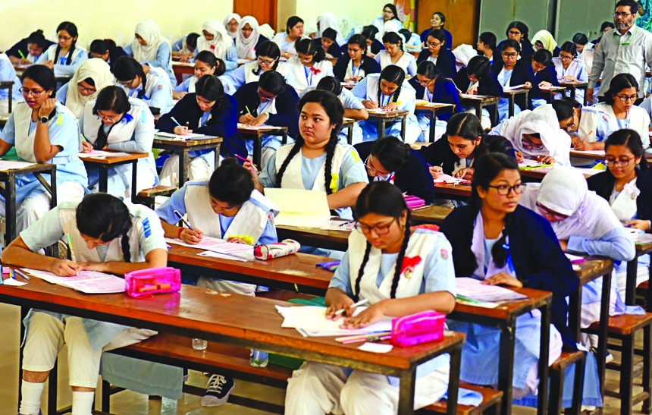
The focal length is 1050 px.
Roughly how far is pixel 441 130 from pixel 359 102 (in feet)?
4.87

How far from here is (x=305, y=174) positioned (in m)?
4.71

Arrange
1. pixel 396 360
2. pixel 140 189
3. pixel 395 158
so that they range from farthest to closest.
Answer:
pixel 140 189, pixel 395 158, pixel 396 360

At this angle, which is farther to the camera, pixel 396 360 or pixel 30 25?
pixel 30 25

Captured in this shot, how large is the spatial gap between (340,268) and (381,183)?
1.04ft

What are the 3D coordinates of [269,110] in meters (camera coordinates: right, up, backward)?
(-0.43, 0.74, -7.96)

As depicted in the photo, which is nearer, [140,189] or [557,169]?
[557,169]

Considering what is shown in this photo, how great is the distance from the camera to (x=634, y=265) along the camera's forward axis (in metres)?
4.07

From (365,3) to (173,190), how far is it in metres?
13.4

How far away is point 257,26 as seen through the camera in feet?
50.0

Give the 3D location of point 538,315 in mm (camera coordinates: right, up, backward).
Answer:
(690, -352, -3404)

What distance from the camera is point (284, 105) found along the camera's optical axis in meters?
7.99

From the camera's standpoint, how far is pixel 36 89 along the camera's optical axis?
557 cm

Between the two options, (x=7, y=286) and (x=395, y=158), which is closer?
(x=7, y=286)

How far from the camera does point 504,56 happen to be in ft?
36.9

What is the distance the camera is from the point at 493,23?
19625mm

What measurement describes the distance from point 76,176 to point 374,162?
1.82m

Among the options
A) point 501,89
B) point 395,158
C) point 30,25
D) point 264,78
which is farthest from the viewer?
point 30,25

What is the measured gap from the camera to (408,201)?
186 inches

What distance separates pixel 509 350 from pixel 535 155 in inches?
134

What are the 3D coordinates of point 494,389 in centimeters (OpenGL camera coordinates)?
(51, -55, -315)

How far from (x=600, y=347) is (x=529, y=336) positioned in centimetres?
59

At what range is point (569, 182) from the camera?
12.9ft
